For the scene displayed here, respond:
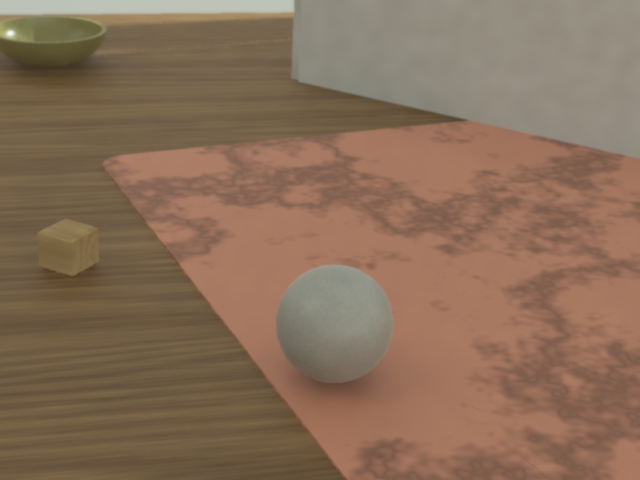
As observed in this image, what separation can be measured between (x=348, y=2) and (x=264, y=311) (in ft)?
1.092

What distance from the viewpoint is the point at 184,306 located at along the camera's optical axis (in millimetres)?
485

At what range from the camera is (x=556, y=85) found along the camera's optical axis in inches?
27.39

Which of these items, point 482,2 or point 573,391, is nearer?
point 573,391

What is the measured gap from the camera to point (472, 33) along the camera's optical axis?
71.6 cm

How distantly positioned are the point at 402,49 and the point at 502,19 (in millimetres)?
73

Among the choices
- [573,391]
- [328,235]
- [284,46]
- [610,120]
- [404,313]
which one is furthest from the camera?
[284,46]

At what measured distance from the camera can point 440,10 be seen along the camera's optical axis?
0.723 m

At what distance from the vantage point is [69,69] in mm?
806

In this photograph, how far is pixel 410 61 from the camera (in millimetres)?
746

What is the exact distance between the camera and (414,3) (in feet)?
2.399

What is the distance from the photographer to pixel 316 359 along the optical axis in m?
0.411

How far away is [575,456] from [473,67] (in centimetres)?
37.4

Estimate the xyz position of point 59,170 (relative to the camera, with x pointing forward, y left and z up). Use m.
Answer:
(0.625, 0.138, 0.037)

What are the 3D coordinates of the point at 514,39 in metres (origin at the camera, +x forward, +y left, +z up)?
(0.702, -0.116, 0.119)

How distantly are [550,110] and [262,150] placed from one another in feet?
0.578

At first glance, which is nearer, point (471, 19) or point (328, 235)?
point (328, 235)

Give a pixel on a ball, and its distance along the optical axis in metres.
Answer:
[334,323], 0.407 metres
